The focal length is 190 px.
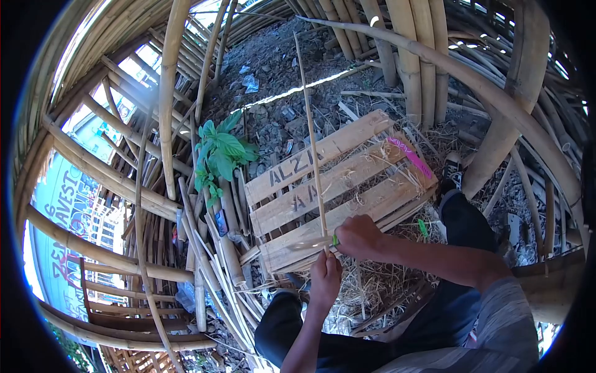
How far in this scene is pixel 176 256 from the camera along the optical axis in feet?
4.206

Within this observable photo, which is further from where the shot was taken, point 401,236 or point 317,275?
point 401,236

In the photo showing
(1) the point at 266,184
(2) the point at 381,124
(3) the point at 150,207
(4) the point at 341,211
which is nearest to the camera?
(4) the point at 341,211

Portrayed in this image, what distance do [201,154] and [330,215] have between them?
106.0 centimetres

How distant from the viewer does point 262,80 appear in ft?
5.916

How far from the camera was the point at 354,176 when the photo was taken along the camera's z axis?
569mm

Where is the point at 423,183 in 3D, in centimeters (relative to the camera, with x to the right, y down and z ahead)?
(34.4, 0.1, 47.7)

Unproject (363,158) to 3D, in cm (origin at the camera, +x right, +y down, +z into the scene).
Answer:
(18.3, -7.6, 57.4)

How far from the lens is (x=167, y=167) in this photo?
2.939 ft

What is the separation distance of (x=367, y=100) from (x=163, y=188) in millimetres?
1803

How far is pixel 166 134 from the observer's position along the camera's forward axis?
2.297 feet

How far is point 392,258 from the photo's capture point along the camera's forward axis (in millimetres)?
318

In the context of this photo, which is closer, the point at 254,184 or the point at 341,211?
the point at 341,211

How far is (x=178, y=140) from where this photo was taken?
68.38 inches

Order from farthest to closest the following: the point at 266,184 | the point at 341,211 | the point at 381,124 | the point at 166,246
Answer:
the point at 166,246
the point at 266,184
the point at 381,124
the point at 341,211

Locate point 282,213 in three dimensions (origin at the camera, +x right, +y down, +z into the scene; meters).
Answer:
(-0.072, 0.096, 0.607)

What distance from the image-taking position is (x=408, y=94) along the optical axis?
27.96 inches

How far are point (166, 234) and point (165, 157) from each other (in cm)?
91.8

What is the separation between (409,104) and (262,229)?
845mm

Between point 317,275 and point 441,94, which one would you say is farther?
point 441,94

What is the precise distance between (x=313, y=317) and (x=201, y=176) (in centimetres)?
115.8

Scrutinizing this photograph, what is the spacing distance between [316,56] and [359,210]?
1672 millimetres

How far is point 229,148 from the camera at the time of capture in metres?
1.059
